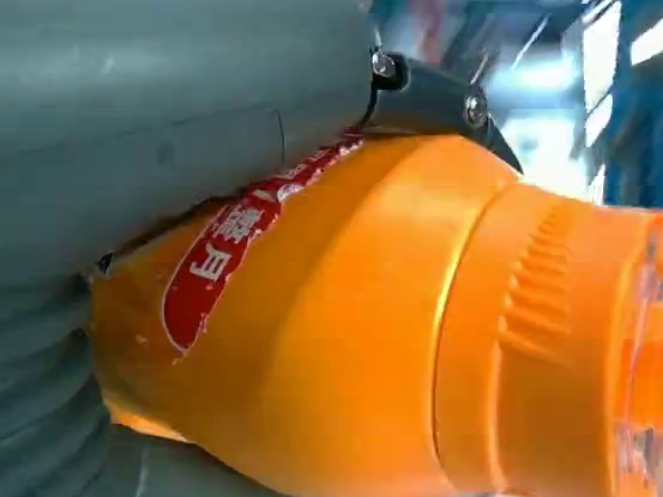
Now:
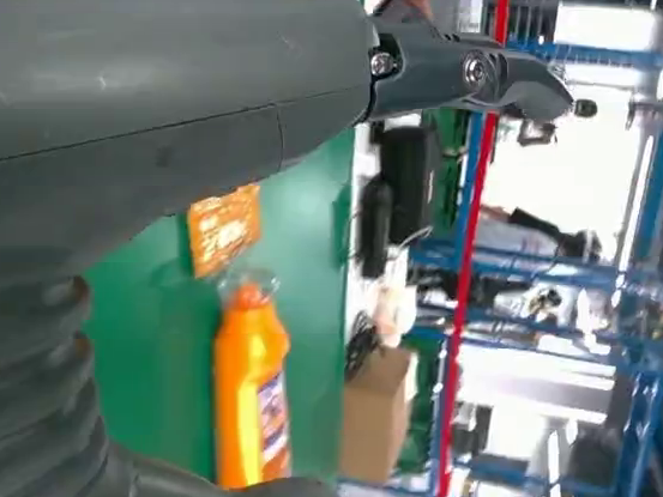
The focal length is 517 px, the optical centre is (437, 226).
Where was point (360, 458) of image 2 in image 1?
out of view
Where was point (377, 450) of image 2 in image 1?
out of view
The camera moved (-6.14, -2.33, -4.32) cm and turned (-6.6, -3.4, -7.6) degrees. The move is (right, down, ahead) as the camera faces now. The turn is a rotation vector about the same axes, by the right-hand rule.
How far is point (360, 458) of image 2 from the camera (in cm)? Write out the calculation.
Match in image 1: out of view, so can't triangulate
Estimated depth ≈ 107.1 cm
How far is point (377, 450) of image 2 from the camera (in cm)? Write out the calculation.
Match in image 1: out of view, so can't triangulate
Estimated depth ≈ 106.4 cm
